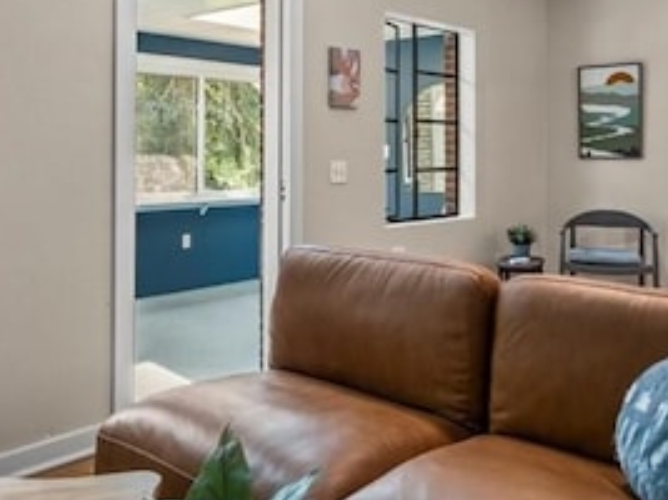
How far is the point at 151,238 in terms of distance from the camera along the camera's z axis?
6.41m

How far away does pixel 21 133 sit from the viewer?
2917 millimetres

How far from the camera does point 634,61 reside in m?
5.10

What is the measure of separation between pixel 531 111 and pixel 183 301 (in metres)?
3.43

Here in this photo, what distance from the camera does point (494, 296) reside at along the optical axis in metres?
2.15

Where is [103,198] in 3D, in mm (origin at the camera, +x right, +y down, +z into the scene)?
(-959, -236, 3188)

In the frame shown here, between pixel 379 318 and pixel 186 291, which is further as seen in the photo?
pixel 186 291

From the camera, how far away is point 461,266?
2233mm

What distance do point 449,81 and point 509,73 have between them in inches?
20.9

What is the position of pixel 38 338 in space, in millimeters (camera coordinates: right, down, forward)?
(-1144, 326, 3069)

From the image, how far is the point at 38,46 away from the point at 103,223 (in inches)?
30.3

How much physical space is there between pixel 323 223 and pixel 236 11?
296 centimetres

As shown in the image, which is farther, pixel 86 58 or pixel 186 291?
pixel 186 291

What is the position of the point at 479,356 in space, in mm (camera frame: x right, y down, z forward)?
(433, 302, 2142)

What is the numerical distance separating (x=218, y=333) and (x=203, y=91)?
8.75 feet

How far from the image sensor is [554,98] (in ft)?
18.4

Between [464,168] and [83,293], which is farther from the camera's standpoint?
[464,168]

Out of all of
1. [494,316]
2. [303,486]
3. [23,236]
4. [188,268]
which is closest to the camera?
[303,486]

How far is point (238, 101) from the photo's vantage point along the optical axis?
7.16m

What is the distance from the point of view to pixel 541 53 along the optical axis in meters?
5.57

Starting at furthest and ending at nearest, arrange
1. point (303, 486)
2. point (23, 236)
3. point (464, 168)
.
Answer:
point (464, 168) > point (23, 236) > point (303, 486)

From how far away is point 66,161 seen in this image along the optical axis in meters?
3.06

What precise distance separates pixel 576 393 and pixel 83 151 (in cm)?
221
